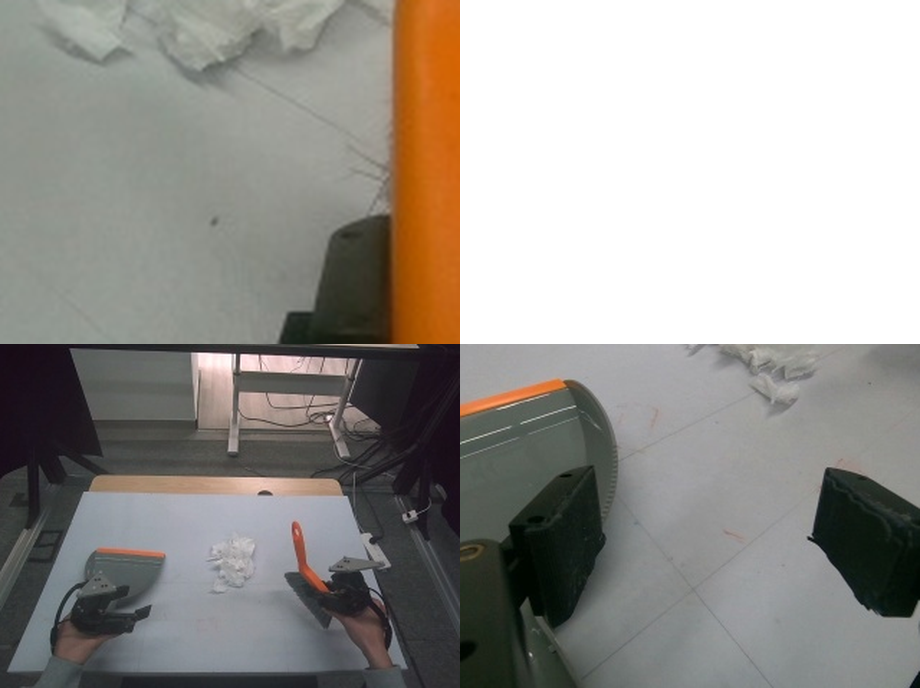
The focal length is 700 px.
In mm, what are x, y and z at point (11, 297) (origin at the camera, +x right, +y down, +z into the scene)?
(-63, 38, 226)

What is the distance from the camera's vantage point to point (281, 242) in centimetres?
20.6

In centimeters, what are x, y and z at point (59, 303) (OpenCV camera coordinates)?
(-4.8, 3.9, 21.9)

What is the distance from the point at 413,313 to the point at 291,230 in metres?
0.14

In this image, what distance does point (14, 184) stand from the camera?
0.826 ft

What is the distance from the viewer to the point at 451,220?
0.239 feet

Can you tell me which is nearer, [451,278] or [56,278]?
[451,278]

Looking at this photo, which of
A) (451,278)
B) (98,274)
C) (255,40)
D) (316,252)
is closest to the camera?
(451,278)

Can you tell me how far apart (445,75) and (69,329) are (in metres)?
0.16

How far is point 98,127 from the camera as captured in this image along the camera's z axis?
0.837 feet

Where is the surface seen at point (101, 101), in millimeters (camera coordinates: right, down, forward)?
(-42, -24, 262)

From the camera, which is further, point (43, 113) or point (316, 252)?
point (43, 113)

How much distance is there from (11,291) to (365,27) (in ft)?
0.46

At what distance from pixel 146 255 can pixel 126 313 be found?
1.9 cm

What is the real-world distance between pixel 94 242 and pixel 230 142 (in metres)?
0.05

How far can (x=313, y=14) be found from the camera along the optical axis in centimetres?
24.1

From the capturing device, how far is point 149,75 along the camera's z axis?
0.858 ft

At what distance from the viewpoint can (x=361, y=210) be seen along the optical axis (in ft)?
0.67

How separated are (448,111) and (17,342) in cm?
17.1

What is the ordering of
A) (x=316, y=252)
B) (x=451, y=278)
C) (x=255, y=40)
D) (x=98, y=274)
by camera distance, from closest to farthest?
1. (x=451, y=278)
2. (x=316, y=252)
3. (x=98, y=274)
4. (x=255, y=40)

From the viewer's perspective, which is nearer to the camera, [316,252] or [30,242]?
[316,252]

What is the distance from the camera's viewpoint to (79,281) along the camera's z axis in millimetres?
222

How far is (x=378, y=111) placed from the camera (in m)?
0.22
